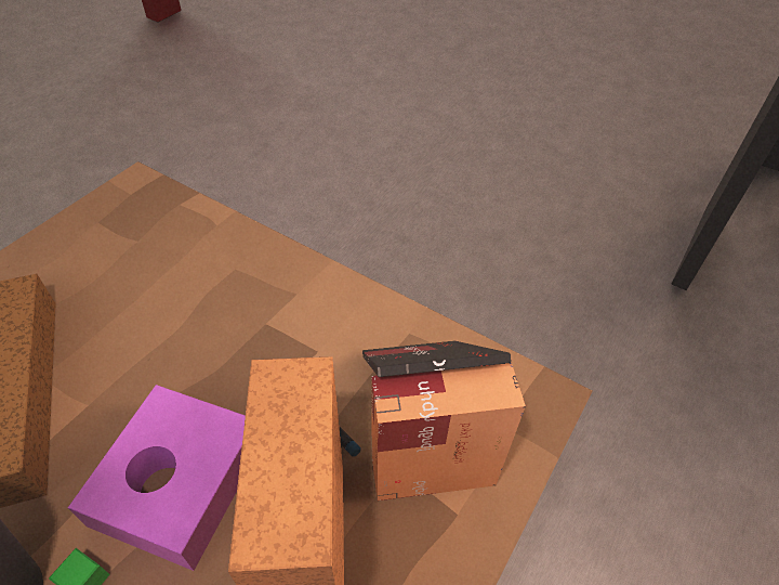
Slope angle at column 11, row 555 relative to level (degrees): 84
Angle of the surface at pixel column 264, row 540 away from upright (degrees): 90
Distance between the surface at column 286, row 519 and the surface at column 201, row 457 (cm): 16.4
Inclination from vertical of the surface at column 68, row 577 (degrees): 90
